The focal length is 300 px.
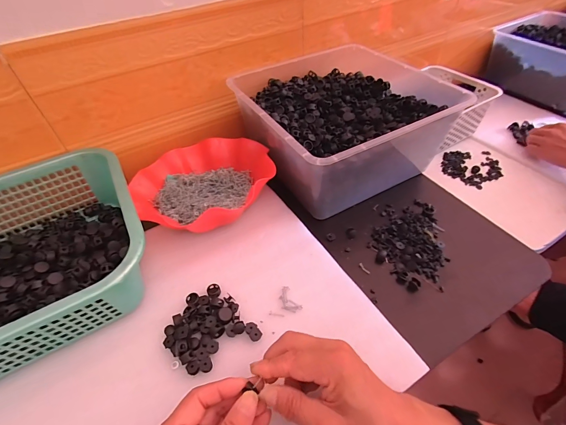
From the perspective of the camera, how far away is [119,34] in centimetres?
43.2

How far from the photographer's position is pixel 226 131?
2.017 feet

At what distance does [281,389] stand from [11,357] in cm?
29.0

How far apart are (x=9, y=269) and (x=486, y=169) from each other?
93.4 cm

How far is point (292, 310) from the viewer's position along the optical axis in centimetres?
37.7

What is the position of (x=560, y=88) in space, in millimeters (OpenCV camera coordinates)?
(755, -337, 824)

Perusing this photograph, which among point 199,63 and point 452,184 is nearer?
point 199,63

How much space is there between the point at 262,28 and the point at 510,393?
4.331ft

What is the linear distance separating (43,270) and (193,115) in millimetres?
350

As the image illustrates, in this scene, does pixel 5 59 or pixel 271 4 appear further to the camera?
pixel 271 4

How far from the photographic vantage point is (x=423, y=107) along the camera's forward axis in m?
0.525

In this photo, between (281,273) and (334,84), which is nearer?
(281,273)

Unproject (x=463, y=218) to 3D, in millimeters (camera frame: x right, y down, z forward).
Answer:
(286, 9, 480)

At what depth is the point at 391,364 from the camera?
333 mm

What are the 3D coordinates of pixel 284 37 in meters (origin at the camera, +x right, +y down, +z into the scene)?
(0.004, -0.327, 0.568)

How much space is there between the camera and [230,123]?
1.990 ft

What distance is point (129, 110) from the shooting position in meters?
0.502

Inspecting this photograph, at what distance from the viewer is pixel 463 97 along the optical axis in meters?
0.476

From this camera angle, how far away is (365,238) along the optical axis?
0.462 metres

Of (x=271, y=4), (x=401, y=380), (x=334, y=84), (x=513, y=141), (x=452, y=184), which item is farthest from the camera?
(x=513, y=141)

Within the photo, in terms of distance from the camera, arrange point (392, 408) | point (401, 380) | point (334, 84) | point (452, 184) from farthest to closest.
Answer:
point (452, 184) → point (334, 84) → point (401, 380) → point (392, 408)

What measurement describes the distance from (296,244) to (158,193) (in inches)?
9.74

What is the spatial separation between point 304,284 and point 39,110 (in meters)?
0.452
